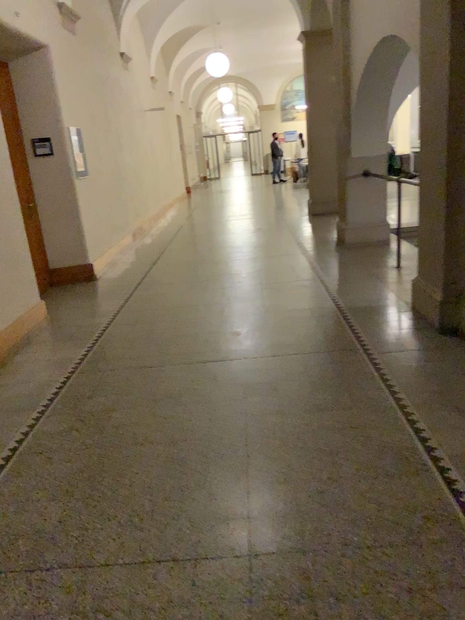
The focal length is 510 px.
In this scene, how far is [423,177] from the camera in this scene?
3727mm

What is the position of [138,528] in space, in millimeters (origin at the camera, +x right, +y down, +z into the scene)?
(-374, 900, 2053)

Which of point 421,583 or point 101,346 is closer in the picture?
point 421,583

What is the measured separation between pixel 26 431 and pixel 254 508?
148cm

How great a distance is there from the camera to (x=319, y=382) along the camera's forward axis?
10.2 ft

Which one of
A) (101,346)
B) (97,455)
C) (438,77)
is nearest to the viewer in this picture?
(97,455)

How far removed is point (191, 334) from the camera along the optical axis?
4152 millimetres

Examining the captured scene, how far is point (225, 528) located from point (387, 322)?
8.03 ft

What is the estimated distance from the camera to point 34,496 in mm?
2314

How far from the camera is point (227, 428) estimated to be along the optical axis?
8.88 ft

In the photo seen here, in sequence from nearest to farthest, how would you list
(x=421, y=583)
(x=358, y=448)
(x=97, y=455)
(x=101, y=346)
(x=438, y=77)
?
(x=421, y=583) → (x=358, y=448) → (x=97, y=455) → (x=438, y=77) → (x=101, y=346)

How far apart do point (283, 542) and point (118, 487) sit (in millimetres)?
821

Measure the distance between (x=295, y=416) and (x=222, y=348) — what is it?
45.3 inches

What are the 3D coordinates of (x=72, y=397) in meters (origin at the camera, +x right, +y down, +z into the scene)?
(-1.01, 0.60, 3.26)

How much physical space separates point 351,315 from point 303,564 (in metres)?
2.66

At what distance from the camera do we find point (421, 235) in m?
3.86

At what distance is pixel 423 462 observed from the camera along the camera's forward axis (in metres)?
2.26

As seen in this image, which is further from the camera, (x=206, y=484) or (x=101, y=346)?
(x=101, y=346)

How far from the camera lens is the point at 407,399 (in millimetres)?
2812

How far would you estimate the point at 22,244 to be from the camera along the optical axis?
4434 mm

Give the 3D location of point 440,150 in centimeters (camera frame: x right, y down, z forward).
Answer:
(145, -106, 354)

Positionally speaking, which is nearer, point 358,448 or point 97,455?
point 358,448

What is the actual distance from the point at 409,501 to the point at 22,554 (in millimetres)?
1524
